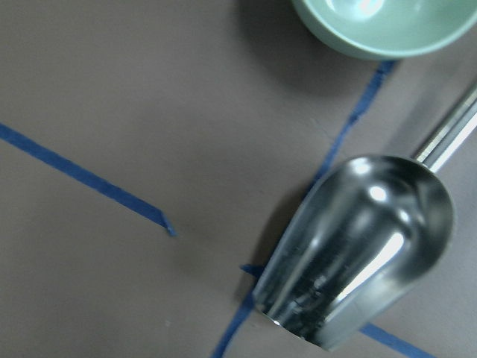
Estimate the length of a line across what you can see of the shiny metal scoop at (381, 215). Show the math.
True span: about 9.0 cm
Edges: (341, 164), (425, 272)
Apparent span = sqrt((425 - 341)^2 + (272 - 164)^2) = 137 px
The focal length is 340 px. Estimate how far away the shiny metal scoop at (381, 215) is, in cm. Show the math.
Depth = focal length * true span / apparent span = 340 * 9.0 / 137 = 22.3 cm
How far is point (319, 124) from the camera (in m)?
0.262
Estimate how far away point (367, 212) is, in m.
0.231
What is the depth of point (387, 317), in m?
0.268
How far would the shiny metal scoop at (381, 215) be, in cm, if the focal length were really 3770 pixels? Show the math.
Depth = focal length * true span / apparent span = 3770 * 9.0 / 137 = 247.7 cm
